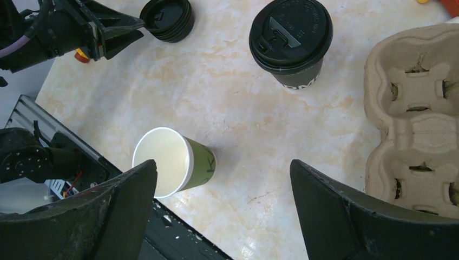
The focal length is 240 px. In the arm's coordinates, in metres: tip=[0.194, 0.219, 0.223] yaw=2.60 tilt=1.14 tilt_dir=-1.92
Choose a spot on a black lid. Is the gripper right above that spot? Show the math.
Black lid: at (290, 36)
Spot straight below the gripper: (281, 177)
Error right in the image ≈ 0.038 m
Error up in the image ≈ 0.140 m
Image right, in the arm's axes = (cos(yaw), sin(yaw)) = (cos(2.60), sin(2.60)) = (-0.857, 0.516)
Image up, in the arm's axes = (-sin(yaw), cos(yaw)) = (-0.516, -0.857)
Move = error right × image right + error up × image up = 0.038 × (-0.857, 0.516) + 0.140 × (-0.516, -0.857) = (-0.105, -0.100) m
Target = tip + move = (0.194, 0.219) + (-0.105, -0.100) = (0.089, 0.119) m
Distance to move = √((-0.105)² + (-0.100)²) = 0.145 m
Lined up (within 0.02 m)? 0.145 ≥ 0.02, so no
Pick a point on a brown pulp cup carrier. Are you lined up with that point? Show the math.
Brown pulp cup carrier: at (412, 67)
Spot straight below the gripper: (281, 177)
Error right in the image ≈ 0.163 m
Error up in the image ≈ 0.117 m
Image right, in the arm's axes = (cos(yaw), sin(yaw)) = (cos(2.60), sin(2.60)) = (-0.857, 0.516)
Image up, in the arm's axes = (-sin(yaw), cos(yaw)) = (-0.516, -0.857)
Move = error right × image right + error up × image up = 0.163 × (-0.857, 0.516) + 0.117 × (-0.516, -0.857) = (-0.200, -0.016) m
Target = tip + move = (0.194, 0.219) + (-0.200, -0.016) = (-0.006, 0.203) m
Distance to move = √((-0.200)² + (-0.016)²) = 0.201 m
Lined up (within 0.02 m)? 0.201 ≥ 0.02, so no
